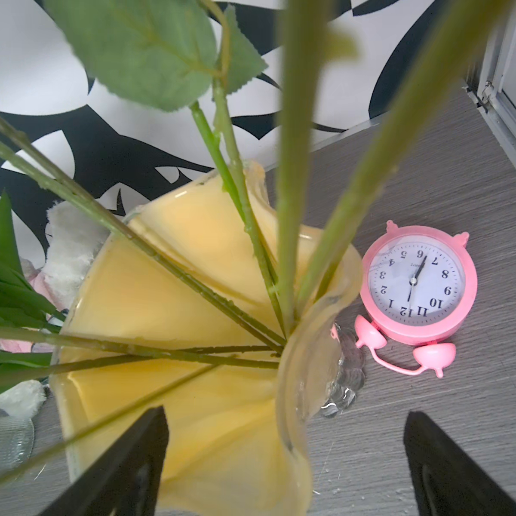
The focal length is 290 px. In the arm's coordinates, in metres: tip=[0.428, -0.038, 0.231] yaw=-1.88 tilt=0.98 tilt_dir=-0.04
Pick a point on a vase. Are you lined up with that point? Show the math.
Vase: pixel (133, 305)
Spot straight below the gripper: (384, 420)
Offset right in the picture ≈ -0.099 m
Offset up in the picture ≈ 0.052 m
Picture right, in the arm's axes = (cos(yaw), sin(yaw)) = (cos(-1.88), sin(-1.88)) = (-0.304, -0.953)
Picture up, in the arm's axes = (-sin(yaw), cos(yaw)) = (0.953, -0.304)
Move = offset right × picture right + offset up × picture up = -0.099 × (-0.304, -0.953) + 0.052 × (0.953, -0.304) = (0.080, 0.079) m
Goal = tip + move = (0.428, -0.038) + (0.080, 0.079) = (0.508, 0.041) m
Length of the move = √(0.080² + 0.079²) = 0.112 m
Lined up (within 0.02 m)? 0.112 ≥ 0.02, so no
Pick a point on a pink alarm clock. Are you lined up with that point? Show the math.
Pink alarm clock: pixel (421, 286)
Spot straight below the gripper: (384, 420)
Offset right in the picture ≈ 0.053 m
Offset up in the picture ≈ 0.110 m
Picture right, in the arm's axes = (cos(yaw), sin(yaw)) = (cos(-1.88), sin(-1.88)) = (-0.304, -0.953)
Picture up, in the arm's axes = (-sin(yaw), cos(yaw)) = (0.953, -0.304)
Move = offset right × picture right + offset up × picture up = 0.053 × (-0.304, -0.953) + 0.110 × (0.953, -0.304) = (0.089, -0.084) m
Goal = tip + move = (0.428, -0.038) + (0.089, -0.084) = (0.517, -0.122) m
Length of the move = √(0.089² + (-0.084)²) = 0.122 m
Lined up (within 0.02 m)? 0.122 ≥ 0.02, so no
